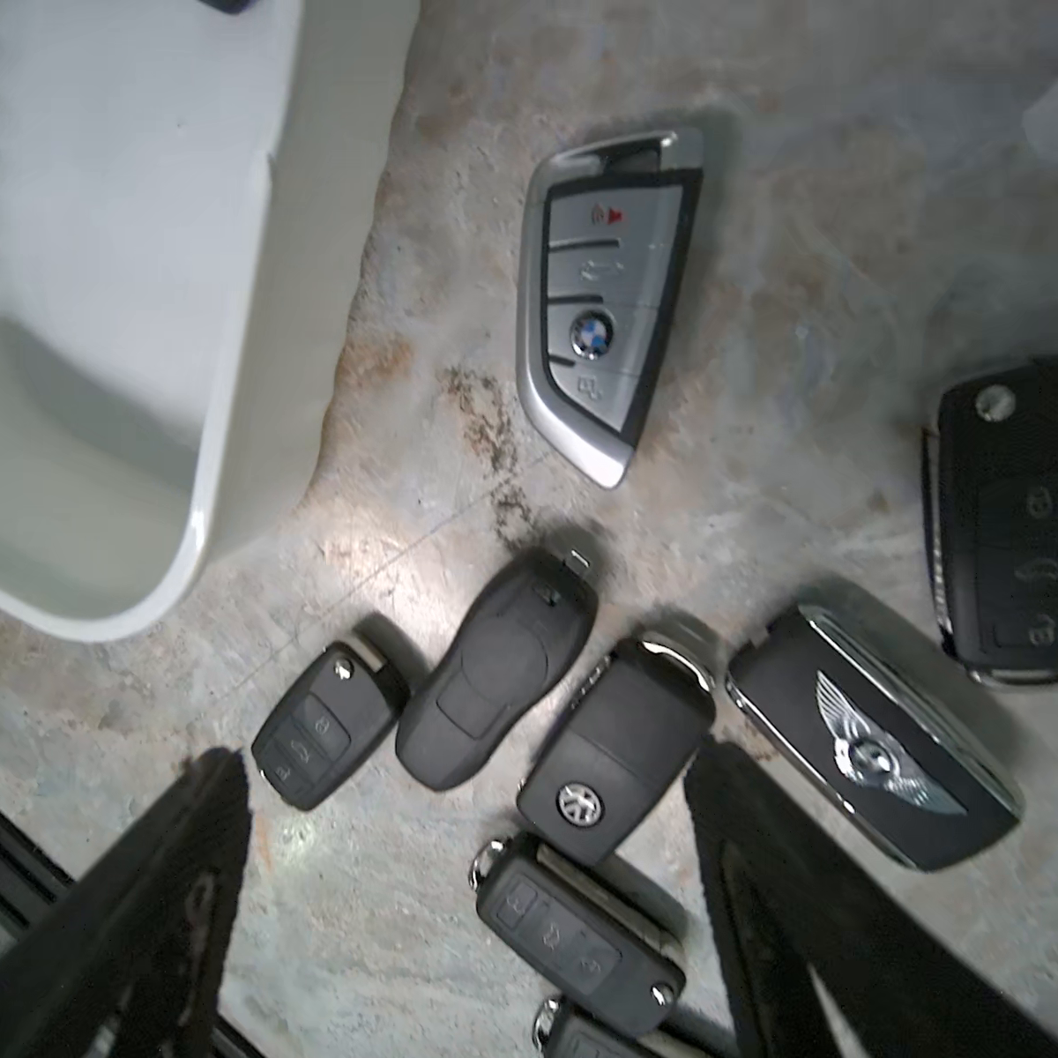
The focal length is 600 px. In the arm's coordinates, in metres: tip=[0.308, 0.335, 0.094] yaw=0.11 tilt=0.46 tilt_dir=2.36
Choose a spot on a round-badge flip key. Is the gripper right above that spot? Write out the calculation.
Round-badge flip key: pixel (607, 761)
Going straight down, the gripper lands at: (533, 699)
Offset right in the picture ≈ 0.019 m
Offset up in the picture ≈ -0.016 m
Picture right, in the arm's axes = (cos(yaw), sin(yaw)) = (cos(0.11), sin(0.11)) = (0.994, 0.110)
Picture up, in the arm's axes = (-sin(yaw), cos(yaw)) = (-0.110, 0.994)
Move = offset right × picture right + offset up × picture up = 0.019 × (0.994, 0.110) + (-0.016) × (-0.110, 0.994) = (0.021, -0.014) m
Target = tip + move = (0.308, 0.335) + (0.021, -0.014) = (0.329, 0.321) m
Length of the move = √(0.021² + (-0.014)²) = 0.025 m
Lined up (within 0.02 m)? 0.025 ≥ 0.02, so no
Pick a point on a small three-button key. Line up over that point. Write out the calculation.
Small three-button key: pixel (318, 734)
Going straight down, the gripper lands at: (533, 699)
Offset right in the picture ≈ -0.069 m
Offset up in the picture ≈ -0.022 m
Picture right, in the arm's axes = (cos(yaw), sin(yaw)) = (cos(0.11), sin(0.11)) = (0.994, 0.110)
Picture up, in the arm's axes = (-sin(yaw), cos(yaw)) = (-0.110, 0.994)
Move = offset right × picture right + offset up × picture up = -0.069 × (0.994, 0.110) + (-0.022) × (-0.110, 0.994) = (-0.066, -0.029) m
Target = tip + move = (0.308, 0.335) + (-0.066, -0.029) = (0.242, 0.306) m
Length of the move = √((-0.066)² + (-0.029)²) = 0.072 m
Already lined up (within 0.02 m)? 0.072 ≥ 0.02, so no
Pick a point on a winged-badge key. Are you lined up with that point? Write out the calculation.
Winged-badge key: pixel (872, 741)
Going straight down, the gripper lands at: (533, 699)
Offset right in the picture ≈ 0.079 m
Offset up in the picture ≈ -0.001 m
Picture right, in the arm's axes = (cos(yaw), sin(yaw)) = (cos(0.11), sin(0.11)) = (0.994, 0.110)
Picture up, in the arm's axes = (-sin(yaw), cos(yaw)) = (-0.110, 0.994)
Move = offset right × picture right + offset up × picture up = 0.079 × (0.994, 0.110) + (-0.001) × (-0.110, 0.994) = (0.079, 0.008) m
Target = tip + move = (0.308, 0.335) + (0.079, 0.008) = (0.387, 0.343) m
Length of the move = √(0.079² + 0.008²) = 0.079 m
Lined up (within 0.02 m)? 0.079 ≥ 0.02, so no
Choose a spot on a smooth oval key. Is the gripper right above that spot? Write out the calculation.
Smooth oval key: pixel (494, 681)
Going straight down, the gripper lands at: (533, 699)
Offset right in the picture ≈ -0.011 m
Offset up in the picture ≈ 0.003 m
Picture right, in the arm's axes = (cos(yaw), sin(yaw)) = (cos(0.11), sin(0.11)) = (0.994, 0.110)
Picture up, in the arm's axes = (-sin(yaw), cos(yaw)) = (-0.110, 0.994)
Move = offset right × picture right + offset up × picture up = -0.011 × (0.994, 0.110) + 0.003 × (-0.110, 0.994) = (-0.011, 0.002) m
Target = tip + move = (0.308, 0.335) + (-0.011, 0.002) = (0.297, 0.337) m
Length of the move = √((-0.011)² + 0.002²) = 0.011 m
Lined up (within 0.02 m)? 0.011 < 0.02, so yes
